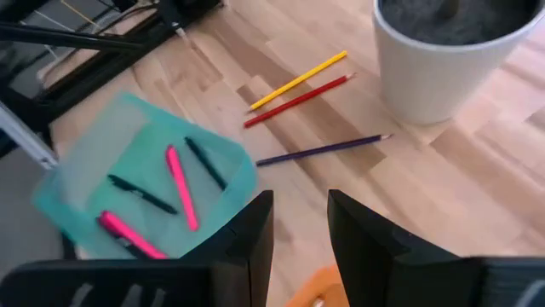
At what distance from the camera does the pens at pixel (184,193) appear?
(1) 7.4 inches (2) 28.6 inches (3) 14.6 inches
3
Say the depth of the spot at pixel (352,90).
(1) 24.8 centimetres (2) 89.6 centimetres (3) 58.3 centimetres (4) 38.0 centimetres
4
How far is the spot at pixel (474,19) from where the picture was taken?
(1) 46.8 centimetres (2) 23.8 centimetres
2
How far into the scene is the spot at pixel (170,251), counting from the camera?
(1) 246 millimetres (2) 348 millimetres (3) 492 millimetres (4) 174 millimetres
2
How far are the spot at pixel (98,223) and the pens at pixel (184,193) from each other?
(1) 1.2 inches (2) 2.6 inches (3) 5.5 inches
3
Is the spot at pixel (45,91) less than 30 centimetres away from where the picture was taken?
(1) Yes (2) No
2
